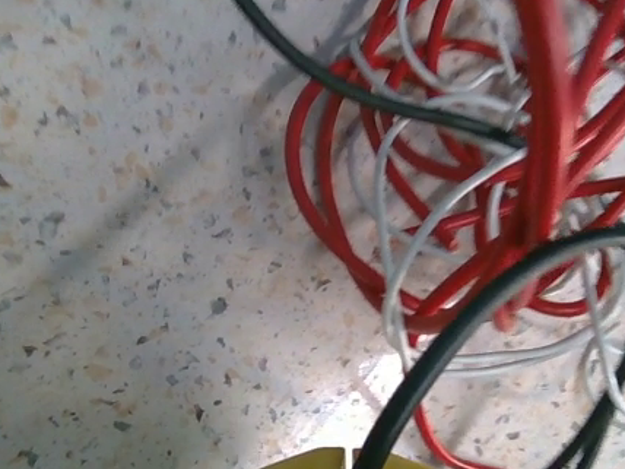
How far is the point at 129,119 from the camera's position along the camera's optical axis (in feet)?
0.40

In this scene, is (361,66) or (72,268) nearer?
(72,268)

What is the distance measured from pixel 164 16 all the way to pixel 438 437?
0.383 feet

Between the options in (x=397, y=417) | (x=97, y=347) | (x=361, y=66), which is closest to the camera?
(x=397, y=417)

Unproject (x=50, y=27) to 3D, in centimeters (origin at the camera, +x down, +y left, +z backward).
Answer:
(-4.1, 5.2, -11.7)

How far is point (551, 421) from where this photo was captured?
0.497 feet

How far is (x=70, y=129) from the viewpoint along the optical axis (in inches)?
4.58

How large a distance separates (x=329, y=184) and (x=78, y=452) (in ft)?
0.25

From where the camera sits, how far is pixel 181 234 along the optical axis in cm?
12.2

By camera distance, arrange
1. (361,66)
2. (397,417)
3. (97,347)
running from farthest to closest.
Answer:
(361,66)
(97,347)
(397,417)

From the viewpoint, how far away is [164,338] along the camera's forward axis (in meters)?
0.12

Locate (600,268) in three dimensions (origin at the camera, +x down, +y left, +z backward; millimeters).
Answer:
(9, -78, -149)

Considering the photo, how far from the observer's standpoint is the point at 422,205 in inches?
5.42

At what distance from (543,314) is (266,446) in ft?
0.28

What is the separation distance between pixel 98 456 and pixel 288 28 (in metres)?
0.10

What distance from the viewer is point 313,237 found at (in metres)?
0.13

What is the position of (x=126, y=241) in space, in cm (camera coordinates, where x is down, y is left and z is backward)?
(0.2, 3.8, -11.8)

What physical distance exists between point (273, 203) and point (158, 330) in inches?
1.47

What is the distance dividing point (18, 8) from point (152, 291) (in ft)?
0.20

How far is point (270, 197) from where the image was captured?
0.425ft

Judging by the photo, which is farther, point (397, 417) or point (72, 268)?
point (72, 268)

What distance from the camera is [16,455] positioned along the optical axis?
0.11m
